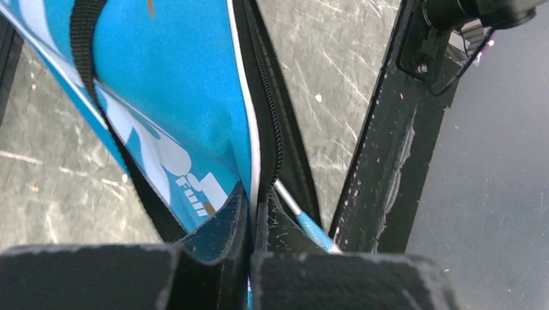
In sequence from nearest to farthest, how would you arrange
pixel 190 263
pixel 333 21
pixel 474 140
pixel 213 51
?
pixel 190 263 < pixel 213 51 < pixel 333 21 < pixel 474 140

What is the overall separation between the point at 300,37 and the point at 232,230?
1.142 feet

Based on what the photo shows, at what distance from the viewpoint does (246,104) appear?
123 mm

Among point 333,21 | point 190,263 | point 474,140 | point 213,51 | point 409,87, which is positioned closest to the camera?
point 190,263

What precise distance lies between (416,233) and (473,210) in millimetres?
115

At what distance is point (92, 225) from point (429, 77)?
1.528ft

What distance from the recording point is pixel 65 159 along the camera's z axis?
1.033 ft

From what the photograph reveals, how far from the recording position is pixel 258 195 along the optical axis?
4.71 inches

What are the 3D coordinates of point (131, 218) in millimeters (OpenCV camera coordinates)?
(-152, 68, 338)

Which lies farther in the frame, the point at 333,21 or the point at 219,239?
the point at 333,21

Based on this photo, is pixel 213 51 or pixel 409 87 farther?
pixel 409 87

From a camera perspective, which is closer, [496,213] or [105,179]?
[105,179]

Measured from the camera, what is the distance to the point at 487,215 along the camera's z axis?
0.51 metres

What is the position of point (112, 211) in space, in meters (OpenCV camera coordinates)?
(-0.170, 0.060, 0.331)

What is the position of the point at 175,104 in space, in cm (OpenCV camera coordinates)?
(-4.5, -2.3, 14.5)

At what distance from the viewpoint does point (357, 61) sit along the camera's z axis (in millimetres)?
421

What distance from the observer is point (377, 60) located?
1.413 feet

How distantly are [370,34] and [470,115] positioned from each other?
0.21 metres

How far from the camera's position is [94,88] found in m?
0.17

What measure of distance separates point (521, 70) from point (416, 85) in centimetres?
22.0

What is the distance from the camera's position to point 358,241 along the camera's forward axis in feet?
1.42

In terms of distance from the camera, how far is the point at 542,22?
53.3 centimetres

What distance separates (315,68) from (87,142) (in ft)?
0.89
